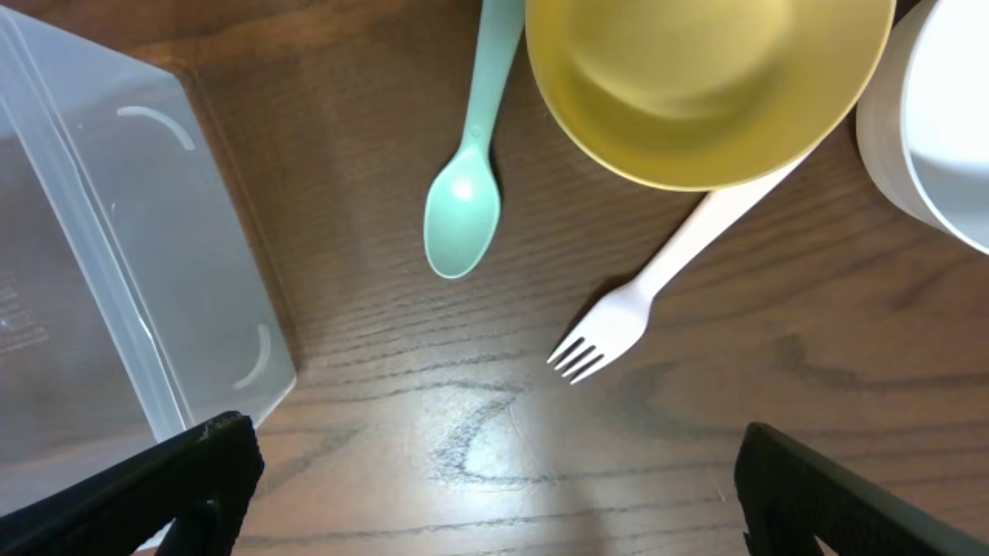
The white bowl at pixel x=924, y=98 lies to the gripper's right.
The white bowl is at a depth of two hundred four millimetres.
